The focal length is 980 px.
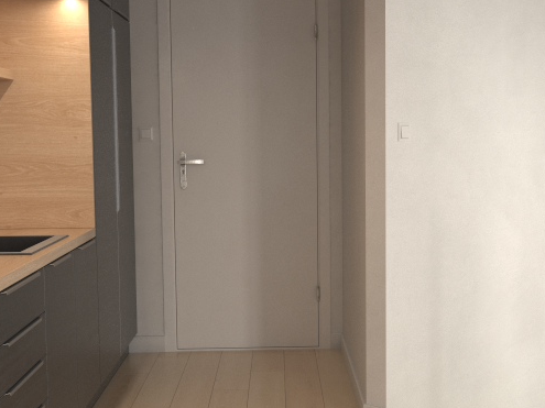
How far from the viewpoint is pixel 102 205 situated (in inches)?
183

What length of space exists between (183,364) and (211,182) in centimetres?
105

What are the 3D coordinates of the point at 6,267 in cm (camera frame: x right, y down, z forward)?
(-85, 20, 315)

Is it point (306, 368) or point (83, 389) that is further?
point (306, 368)

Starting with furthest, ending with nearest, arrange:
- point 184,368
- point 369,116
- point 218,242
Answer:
point 218,242, point 184,368, point 369,116

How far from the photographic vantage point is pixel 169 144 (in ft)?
18.5

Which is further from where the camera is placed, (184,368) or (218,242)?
(218,242)

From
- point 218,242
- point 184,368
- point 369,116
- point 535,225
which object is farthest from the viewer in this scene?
point 218,242

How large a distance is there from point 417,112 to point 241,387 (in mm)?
1678

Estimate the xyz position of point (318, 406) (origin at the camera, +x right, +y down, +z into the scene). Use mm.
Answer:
(216, 943, 4523)

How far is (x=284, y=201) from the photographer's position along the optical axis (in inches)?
223

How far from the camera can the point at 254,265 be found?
18.7 ft

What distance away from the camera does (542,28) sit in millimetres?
4892

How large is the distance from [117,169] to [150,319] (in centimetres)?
108

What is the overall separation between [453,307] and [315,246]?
4.55ft

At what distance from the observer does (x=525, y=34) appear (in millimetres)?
4784

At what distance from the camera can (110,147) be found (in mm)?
4892

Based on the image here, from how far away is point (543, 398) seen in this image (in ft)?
16.6

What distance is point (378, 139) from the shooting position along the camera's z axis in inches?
160

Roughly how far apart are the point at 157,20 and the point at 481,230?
7.36 ft

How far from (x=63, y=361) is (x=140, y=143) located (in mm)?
2111

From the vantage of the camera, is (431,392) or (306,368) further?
(306,368)

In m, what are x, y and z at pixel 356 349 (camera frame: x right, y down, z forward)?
(0.41, 0.71, 4.73)
